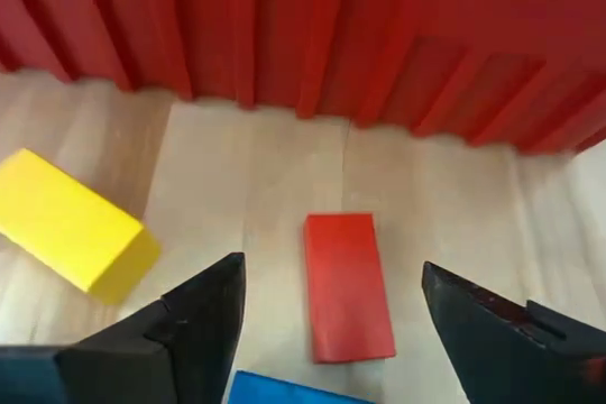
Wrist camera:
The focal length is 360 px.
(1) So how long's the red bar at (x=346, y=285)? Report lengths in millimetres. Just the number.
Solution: 61
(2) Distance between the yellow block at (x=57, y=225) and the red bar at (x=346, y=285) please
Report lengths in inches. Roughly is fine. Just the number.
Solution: 4
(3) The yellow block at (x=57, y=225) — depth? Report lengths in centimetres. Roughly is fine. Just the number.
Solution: 13
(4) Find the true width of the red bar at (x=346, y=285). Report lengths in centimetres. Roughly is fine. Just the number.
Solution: 3
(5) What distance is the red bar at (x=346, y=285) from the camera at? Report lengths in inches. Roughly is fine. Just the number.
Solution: 6
